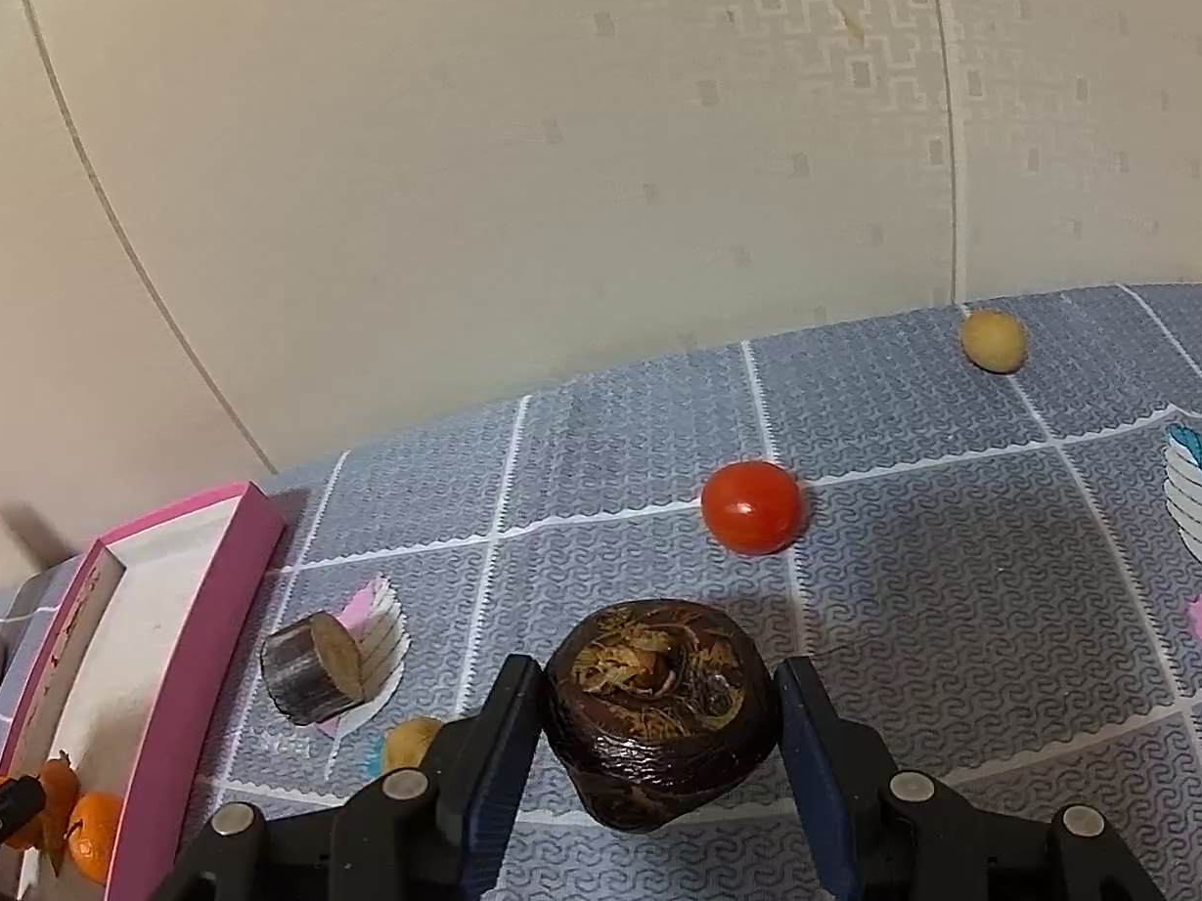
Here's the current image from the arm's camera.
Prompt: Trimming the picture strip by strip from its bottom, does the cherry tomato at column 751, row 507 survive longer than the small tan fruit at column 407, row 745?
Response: yes

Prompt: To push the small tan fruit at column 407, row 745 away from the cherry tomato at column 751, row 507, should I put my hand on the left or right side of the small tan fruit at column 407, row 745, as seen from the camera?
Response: right

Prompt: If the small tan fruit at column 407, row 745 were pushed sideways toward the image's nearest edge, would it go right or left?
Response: left

